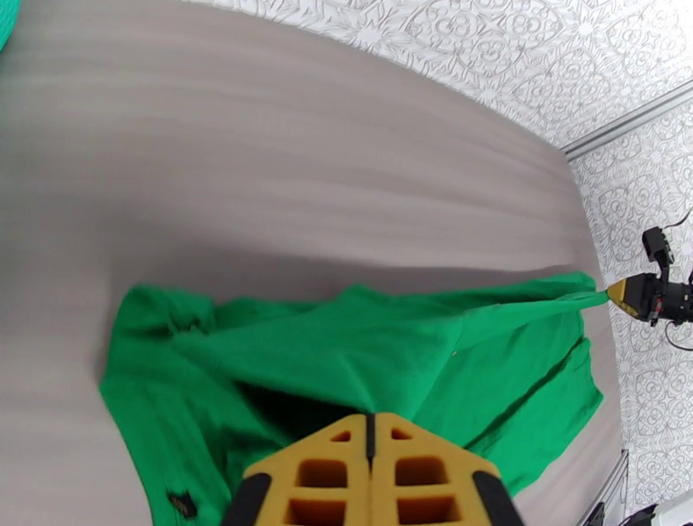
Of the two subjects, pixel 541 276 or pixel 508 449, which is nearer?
pixel 508 449

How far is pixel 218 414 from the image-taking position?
0.604 feet

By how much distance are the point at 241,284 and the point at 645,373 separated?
33.13 inches

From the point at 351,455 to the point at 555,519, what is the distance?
54.9 centimetres

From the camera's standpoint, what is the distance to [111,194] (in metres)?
0.190

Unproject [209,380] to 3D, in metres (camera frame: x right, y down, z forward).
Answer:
(-0.076, 0.065, 0.186)

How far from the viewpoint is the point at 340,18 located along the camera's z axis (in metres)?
0.338

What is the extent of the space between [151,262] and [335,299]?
0.126 meters

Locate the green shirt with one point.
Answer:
(390, 349)

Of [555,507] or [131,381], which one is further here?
[555,507]

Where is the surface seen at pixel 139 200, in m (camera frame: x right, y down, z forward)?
(-0.129, -0.038, 0.200)

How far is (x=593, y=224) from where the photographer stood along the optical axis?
68.6cm

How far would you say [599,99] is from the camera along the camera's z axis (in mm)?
518

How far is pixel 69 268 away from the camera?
163 mm

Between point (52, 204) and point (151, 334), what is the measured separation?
0.103 m

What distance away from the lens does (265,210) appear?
0.830 ft

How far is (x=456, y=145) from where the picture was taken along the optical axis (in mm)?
437
